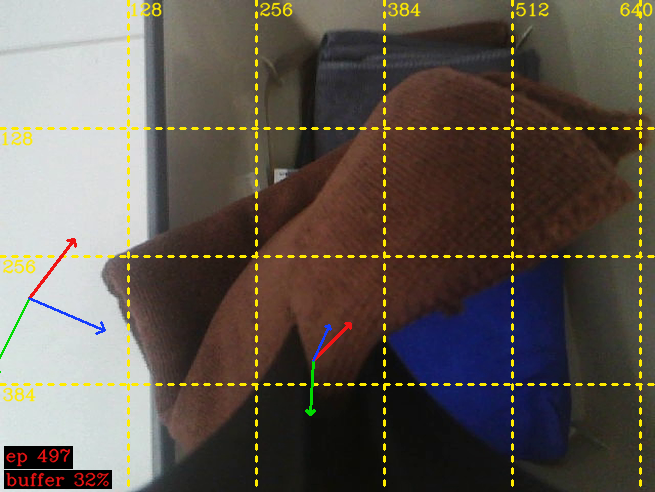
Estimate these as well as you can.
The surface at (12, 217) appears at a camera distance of 44 centimeters.
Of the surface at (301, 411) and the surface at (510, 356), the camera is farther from the surface at (510, 356).
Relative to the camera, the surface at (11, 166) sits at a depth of 45 centimeters.
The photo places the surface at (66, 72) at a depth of 46 centimeters.
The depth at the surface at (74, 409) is 41 centimeters.
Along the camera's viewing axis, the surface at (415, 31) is 43 centimeters out.
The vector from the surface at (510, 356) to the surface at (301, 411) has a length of 28 centimeters.
